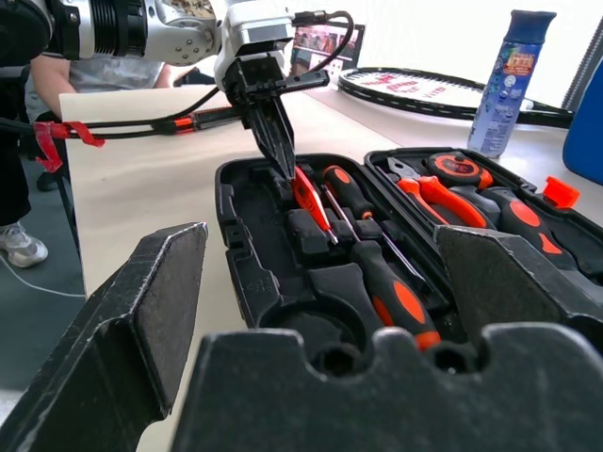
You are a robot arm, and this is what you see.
In terms of distance from the camera, does the slim orange tester screwdriver at x=310, y=200 exceed the surface at x=85, y=83?
=> No.
Which one is more in the foreground, the surface at x=382, y=344 or the surface at x=374, y=222?
=> The surface at x=382, y=344.
How far from the surface at x=585, y=414 is the slim orange tester screwdriver at x=310, y=200?
=> 27.2 cm.
what is distance of the surface at x=99, y=295 to the camera
=> 6.4 cm.
